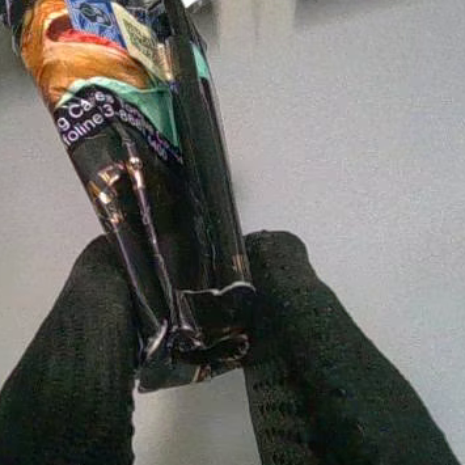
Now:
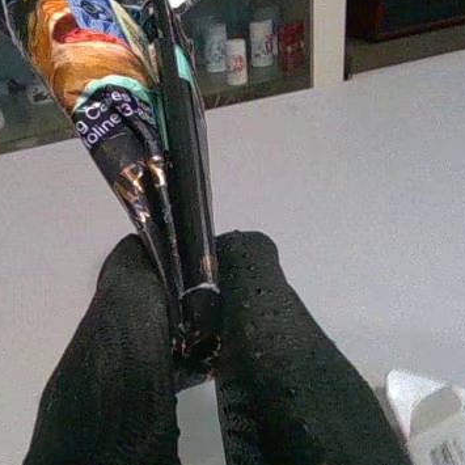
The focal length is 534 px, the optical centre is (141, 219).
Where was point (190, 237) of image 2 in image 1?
on the gripper
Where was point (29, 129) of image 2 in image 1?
hidden
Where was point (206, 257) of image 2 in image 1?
on the gripper
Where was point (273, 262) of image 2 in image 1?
on the gripper
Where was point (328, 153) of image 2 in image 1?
out of view
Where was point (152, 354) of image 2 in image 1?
on the gripper
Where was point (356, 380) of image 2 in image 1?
on the gripper
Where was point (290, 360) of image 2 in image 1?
on the gripper
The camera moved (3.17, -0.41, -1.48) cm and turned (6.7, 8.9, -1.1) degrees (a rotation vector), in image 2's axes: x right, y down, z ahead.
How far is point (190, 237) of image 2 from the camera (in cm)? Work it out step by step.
Same point in image 1: it moves with the camera, so can't triangulate
Estimated depth ≈ 8.5 cm
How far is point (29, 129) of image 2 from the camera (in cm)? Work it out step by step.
Same point in image 1: hidden, so can't triangulate
Estimated depth ≈ 89.0 cm
